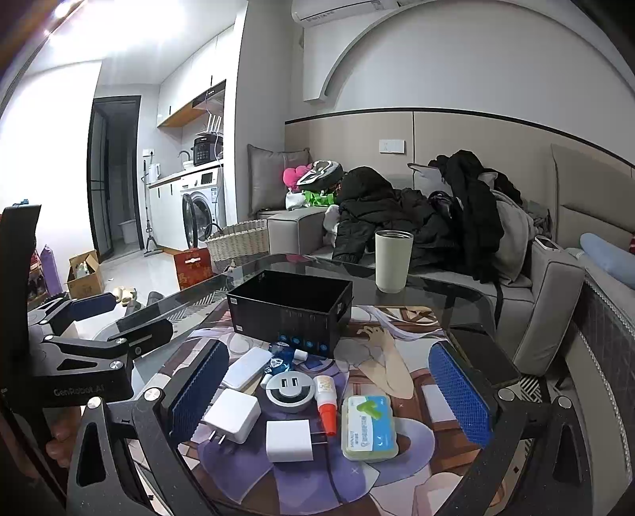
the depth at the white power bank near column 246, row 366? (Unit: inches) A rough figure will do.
Around 12in
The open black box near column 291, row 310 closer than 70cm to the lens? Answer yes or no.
Yes
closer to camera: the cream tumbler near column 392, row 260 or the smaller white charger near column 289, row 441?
The smaller white charger
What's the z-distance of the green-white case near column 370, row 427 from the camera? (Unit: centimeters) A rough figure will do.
Around 21cm
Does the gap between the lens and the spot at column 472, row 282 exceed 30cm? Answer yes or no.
Yes
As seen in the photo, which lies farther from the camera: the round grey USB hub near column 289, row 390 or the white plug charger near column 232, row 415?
The round grey USB hub
